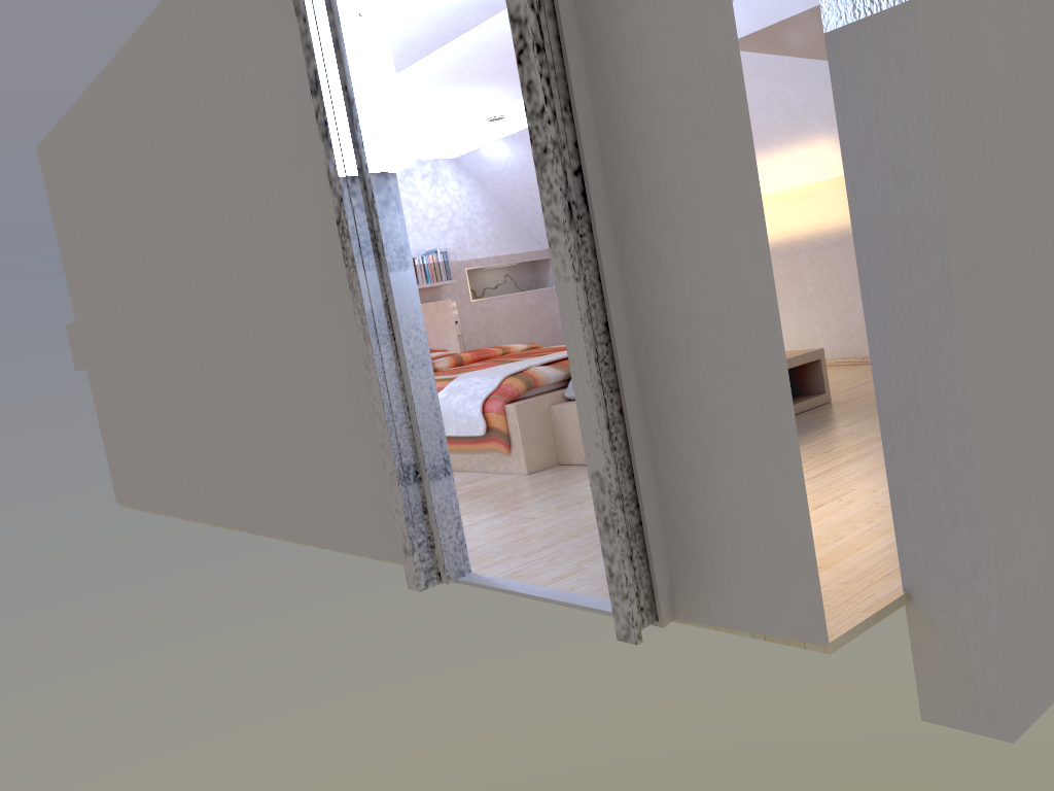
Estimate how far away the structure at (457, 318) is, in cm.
796.0
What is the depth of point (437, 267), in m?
7.659
